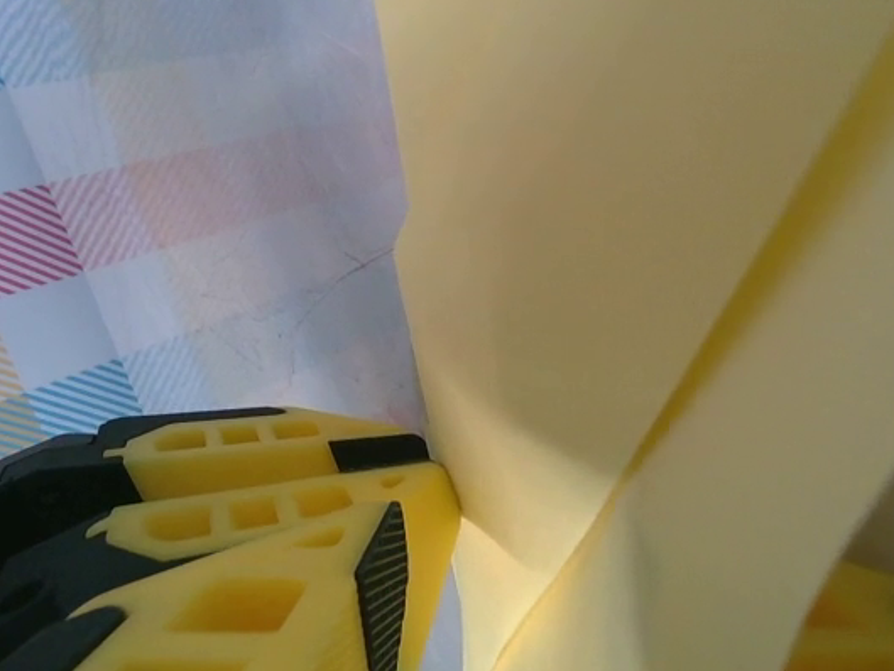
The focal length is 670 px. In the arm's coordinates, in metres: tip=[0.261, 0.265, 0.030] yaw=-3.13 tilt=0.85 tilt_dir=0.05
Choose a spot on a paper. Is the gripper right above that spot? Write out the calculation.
Paper: pixel (643, 183)
Where the gripper would land: (568, 492)
Gap right in the image ≈ 0.005 m
Gap up in the image ≈ 0.048 m
Image right, in the arm's axes = (cos(yaw), sin(yaw)) = (cos(-3.13), sin(-3.13)) = (-1.000, -0.012)
Image up, in the arm's axes = (-sin(yaw), cos(yaw)) = (0.012, -1.000)
Move = gap right × image right + gap up × image up = 0.005 × (-1.000, -0.012) + 0.048 × (0.012, -1.000) = (-0.004, -0.048) m
New position = tip + move = (0.261, 0.265) + (-0.004, -0.048) = (0.257, 0.217) m
Length of the move = √((-0.004)² + (-0.048)²) = 0.048 m
Lined up (within 0.02 m)? 0.048 ≥ 0.02, so no
